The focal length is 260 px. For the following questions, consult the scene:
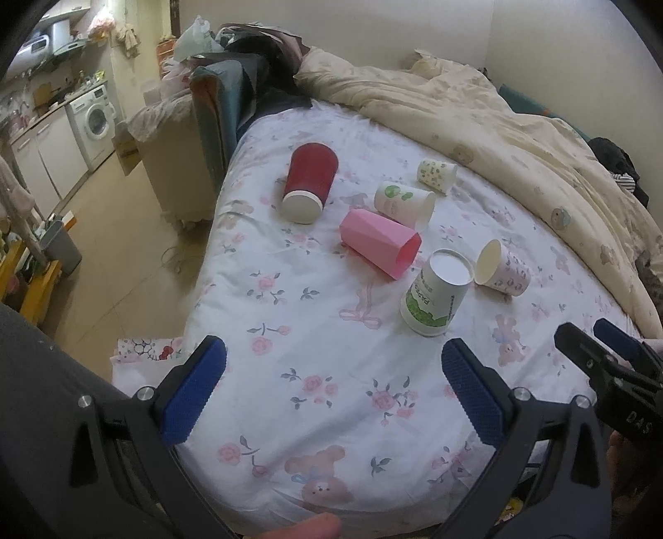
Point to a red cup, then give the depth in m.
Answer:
[308, 182], 0.356 m

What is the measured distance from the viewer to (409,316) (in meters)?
0.279

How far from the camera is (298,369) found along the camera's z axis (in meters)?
0.230

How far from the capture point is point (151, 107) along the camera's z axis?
53.4 cm

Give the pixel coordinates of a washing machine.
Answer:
[97, 122]

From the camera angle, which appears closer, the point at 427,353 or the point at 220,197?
the point at 427,353

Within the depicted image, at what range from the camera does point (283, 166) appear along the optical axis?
461 mm

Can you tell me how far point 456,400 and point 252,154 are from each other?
53.9cm

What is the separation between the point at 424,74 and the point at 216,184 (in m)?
1.184

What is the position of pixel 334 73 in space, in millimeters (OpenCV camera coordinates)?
(6, -760, 800)

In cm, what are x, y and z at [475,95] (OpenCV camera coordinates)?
(69.3, -83.3, 89.6)

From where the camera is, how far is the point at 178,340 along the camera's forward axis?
20.73 inches

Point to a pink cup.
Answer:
[379, 243]

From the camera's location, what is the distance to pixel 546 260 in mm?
359

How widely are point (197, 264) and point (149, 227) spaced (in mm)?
440

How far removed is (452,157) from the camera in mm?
556

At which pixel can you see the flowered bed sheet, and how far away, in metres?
(314, 373), 0.231 metres

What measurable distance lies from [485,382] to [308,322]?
0.215m

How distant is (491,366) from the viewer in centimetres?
24.6

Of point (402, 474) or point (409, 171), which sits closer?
point (402, 474)

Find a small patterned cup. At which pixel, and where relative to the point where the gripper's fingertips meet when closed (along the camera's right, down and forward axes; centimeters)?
(436, 176), offset (20.4, -21.0, 32.1)

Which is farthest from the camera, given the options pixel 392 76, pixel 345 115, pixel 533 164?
pixel 392 76

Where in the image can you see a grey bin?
(62,248)
